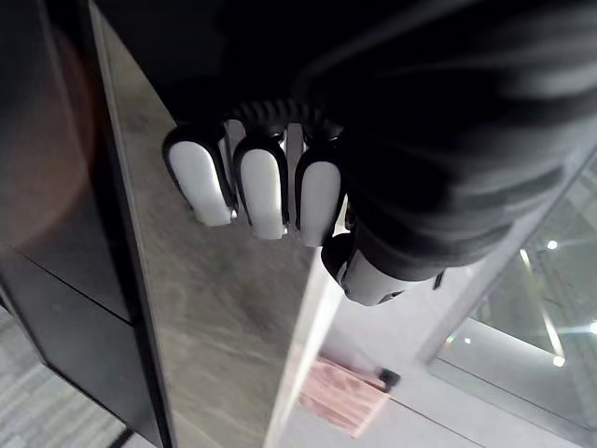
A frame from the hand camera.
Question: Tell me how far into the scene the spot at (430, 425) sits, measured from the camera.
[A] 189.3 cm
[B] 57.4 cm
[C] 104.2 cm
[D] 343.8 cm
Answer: C

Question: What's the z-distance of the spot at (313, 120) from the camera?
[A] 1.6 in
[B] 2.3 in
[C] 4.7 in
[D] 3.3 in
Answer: D

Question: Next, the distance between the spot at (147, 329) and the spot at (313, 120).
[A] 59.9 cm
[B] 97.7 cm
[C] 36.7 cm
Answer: C

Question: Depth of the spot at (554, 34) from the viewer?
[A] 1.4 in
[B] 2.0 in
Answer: A

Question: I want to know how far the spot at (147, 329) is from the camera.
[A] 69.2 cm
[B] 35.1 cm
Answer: B

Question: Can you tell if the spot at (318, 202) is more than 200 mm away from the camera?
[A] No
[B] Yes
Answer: A

